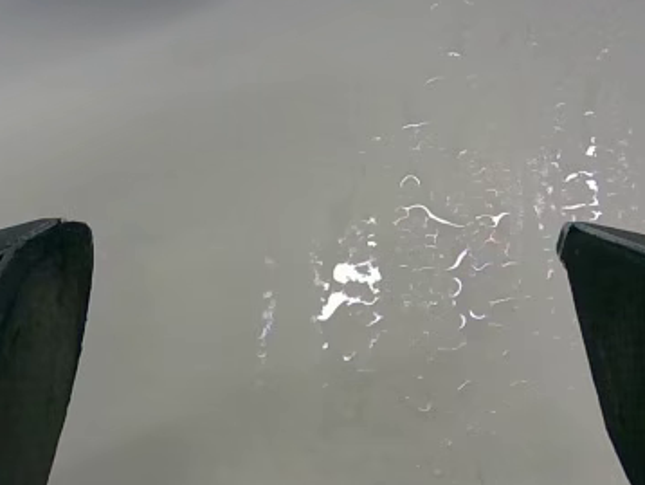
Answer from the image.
The spot at (528,163) further away than the spot at (303,395)?
yes
Say the depth of the spot at (615,240). No need to be exact.
Around 0.09 meters.
In terms of distance from the camera, does the spot at (615,54) exceed the spot at (368,466)?
yes
Tell me how far into the scene the spot at (481,125) sits, measured from the camera. No need to be exact.
About 0.18 meters from the camera.
What is the Euclidean distance between the spot at (368,466) and the spot at (303,395)? No need to be exact.
They're about 0.02 meters apart.
What depth does the camera see the spot at (278,237) at? No need to be exact.
It's about 0.17 meters away.
The spot at (278,237) to the spot at (615,240), how far? No need to be exact.
approx 0.09 meters
Distance of the spot at (615,54) relative to the spot at (481,125)? No need to be exact.
Roughly 0.04 meters in a straight line.
